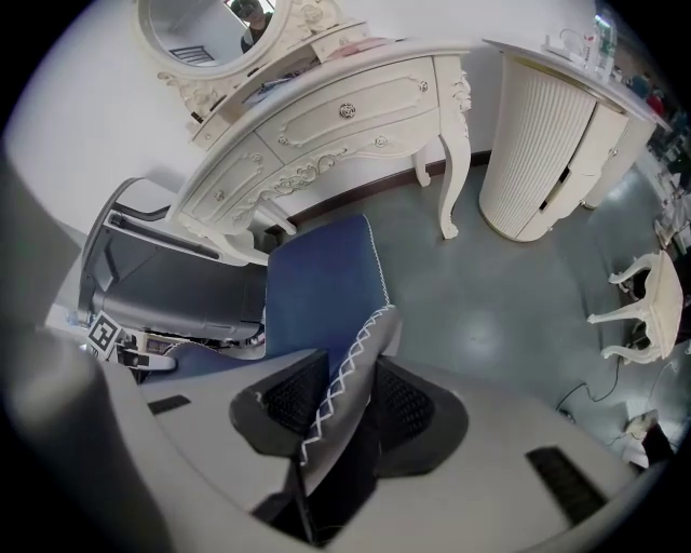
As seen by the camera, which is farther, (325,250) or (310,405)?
(325,250)

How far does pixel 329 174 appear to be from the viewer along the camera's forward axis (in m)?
0.84

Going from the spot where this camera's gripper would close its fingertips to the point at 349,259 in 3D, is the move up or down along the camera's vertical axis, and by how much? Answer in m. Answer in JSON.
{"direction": "up", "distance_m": 0.090}

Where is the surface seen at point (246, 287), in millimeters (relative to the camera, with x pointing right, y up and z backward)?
(-578, -73, -823)

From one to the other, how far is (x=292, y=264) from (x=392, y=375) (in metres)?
0.45

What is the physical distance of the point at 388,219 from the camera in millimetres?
912

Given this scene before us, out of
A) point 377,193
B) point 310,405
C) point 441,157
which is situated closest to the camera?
point 310,405

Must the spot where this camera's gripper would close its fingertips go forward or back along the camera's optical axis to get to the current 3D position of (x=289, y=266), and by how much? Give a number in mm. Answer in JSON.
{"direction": "forward", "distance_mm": 373}

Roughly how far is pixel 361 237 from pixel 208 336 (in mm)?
944

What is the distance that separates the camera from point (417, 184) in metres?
0.90

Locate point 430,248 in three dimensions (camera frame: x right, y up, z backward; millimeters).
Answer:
(406, 131, -775)

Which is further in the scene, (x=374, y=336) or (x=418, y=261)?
(x=418, y=261)

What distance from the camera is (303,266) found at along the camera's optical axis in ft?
1.49

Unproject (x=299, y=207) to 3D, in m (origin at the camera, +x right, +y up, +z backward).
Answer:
(-0.343, 0.456, -1.040)

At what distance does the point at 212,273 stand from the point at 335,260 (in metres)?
0.68

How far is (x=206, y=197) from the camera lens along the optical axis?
362 millimetres

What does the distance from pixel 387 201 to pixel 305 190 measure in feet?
1.67

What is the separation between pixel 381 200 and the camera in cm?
96.7

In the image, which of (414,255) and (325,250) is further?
(414,255)

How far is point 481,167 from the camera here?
0.75 meters

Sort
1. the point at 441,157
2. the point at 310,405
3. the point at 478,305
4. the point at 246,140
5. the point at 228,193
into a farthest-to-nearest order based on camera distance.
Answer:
1. the point at 441,157
2. the point at 478,305
3. the point at 228,193
4. the point at 246,140
5. the point at 310,405

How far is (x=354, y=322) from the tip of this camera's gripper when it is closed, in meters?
0.24

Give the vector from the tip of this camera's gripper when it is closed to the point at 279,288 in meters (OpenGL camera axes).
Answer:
(-0.207, 0.010, -0.362)

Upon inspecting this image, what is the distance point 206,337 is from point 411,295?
3.677ft

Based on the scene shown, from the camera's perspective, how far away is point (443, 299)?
2.267ft

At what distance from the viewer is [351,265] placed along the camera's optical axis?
390mm

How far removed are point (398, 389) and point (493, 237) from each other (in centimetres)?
93.9
